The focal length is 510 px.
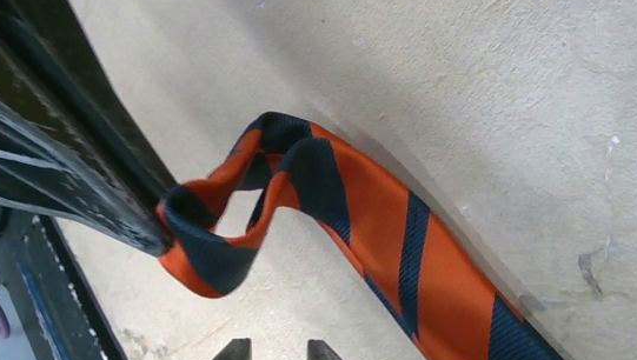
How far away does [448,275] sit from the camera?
16.0 cm

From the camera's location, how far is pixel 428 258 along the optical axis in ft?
0.537

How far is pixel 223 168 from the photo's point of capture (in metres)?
0.149

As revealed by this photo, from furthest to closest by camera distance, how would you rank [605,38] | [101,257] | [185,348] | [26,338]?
[26,338]
[101,257]
[185,348]
[605,38]

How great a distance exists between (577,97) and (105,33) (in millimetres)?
257

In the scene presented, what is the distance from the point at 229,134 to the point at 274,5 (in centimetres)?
6.0

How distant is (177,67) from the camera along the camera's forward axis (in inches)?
10.07

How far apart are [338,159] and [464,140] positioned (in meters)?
0.042

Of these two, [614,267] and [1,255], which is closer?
[614,267]

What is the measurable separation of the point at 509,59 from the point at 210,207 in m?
0.095

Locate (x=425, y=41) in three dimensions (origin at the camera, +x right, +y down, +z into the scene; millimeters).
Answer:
(34, -43, 169)

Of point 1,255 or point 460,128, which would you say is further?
point 1,255

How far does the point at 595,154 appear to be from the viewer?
140 millimetres

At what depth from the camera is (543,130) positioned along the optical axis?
5.81 inches

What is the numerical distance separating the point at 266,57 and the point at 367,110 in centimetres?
5.6

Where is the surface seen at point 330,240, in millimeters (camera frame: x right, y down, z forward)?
(4, 24, 200)

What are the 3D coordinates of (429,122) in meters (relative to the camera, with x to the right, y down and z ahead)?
(0.035, -0.018, 0.170)

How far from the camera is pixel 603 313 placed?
140mm

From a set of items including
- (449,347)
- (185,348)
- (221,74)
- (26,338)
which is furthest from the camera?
(26,338)

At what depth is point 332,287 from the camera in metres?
0.202

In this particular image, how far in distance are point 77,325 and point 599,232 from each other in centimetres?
35.0

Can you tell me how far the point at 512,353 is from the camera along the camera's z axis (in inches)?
5.81

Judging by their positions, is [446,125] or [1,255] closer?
[446,125]
